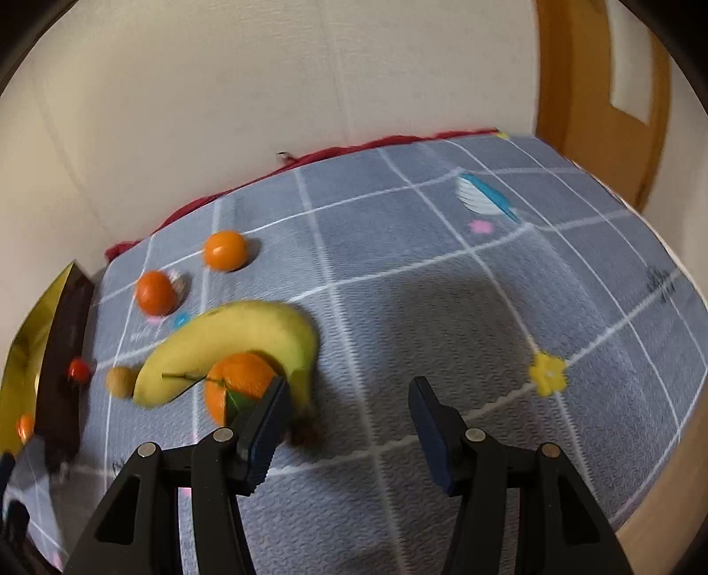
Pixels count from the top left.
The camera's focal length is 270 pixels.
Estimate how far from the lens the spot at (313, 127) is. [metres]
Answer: About 0.297 metres.
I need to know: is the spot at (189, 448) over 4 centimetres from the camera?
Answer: Yes.
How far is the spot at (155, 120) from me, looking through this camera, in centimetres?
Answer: About 21.4 centimetres.
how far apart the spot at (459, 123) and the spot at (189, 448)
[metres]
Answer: About 0.478 metres.
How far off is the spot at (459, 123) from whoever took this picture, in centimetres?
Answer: About 32.5 centimetres.
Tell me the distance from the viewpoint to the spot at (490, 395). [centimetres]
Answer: About 12.5 centimetres.
